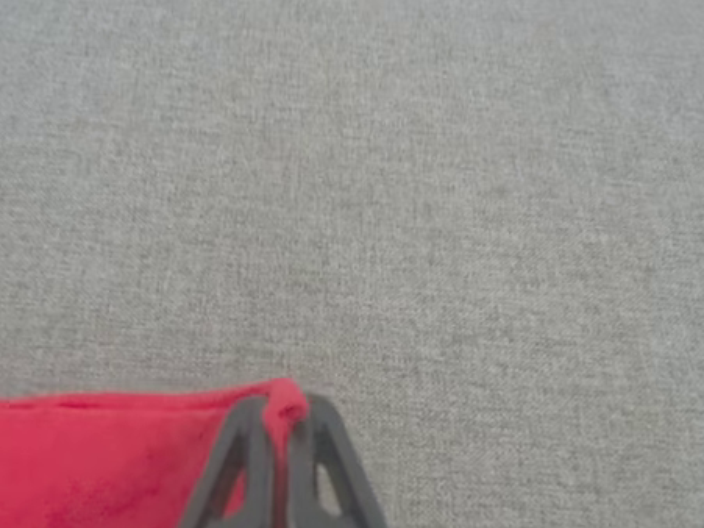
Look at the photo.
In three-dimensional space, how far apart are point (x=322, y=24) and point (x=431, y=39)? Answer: 1.3 inches
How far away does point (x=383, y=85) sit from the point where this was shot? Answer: 9.3 inches
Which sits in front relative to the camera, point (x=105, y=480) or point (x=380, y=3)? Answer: point (x=105, y=480)
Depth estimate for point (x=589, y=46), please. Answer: 10.4 inches
